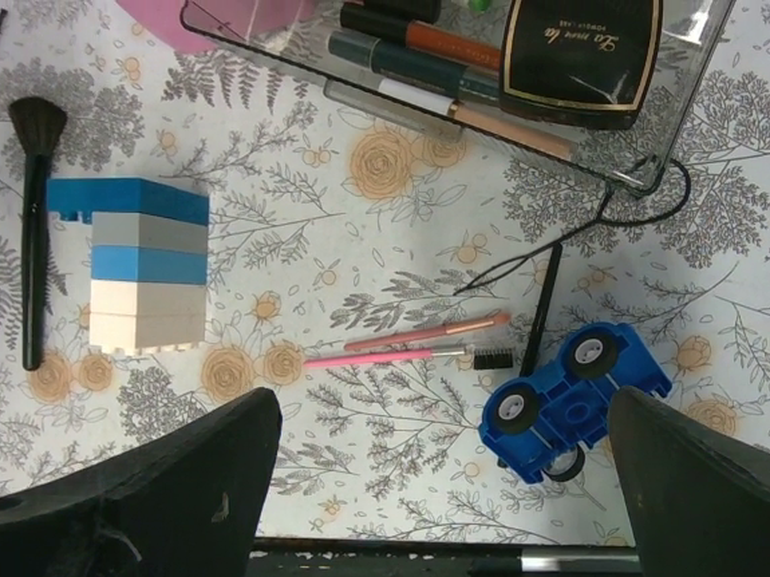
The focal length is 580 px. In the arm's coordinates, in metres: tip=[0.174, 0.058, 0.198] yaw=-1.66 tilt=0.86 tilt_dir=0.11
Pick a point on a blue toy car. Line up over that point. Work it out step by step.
Blue toy car: at (545, 411)
Where the gripper would land: (521, 347)
Offset right in the picture ≈ 0.017 m
Offset up in the picture ≈ -0.031 m
Picture right, in the arm's axes = (cos(yaw), sin(yaw)) = (cos(-1.66), sin(-1.66)) = (-0.089, -0.996)
Picture up, in the arm's axes = (-sin(yaw), cos(yaw)) = (0.996, -0.089)
Move = offset right × picture right + offset up × picture up = 0.017 × (-0.089, -0.996) + (-0.031) × (0.996, -0.089) = (-0.032, -0.014) m
New position = tip + move = (0.174, 0.058) + (-0.032, -0.014) = (0.142, 0.044) m
Distance to move = √((-0.032)² + (-0.014)²) = 0.035 m
Lined up already (within 0.02 m)? 0.035 ≥ 0.02, so no
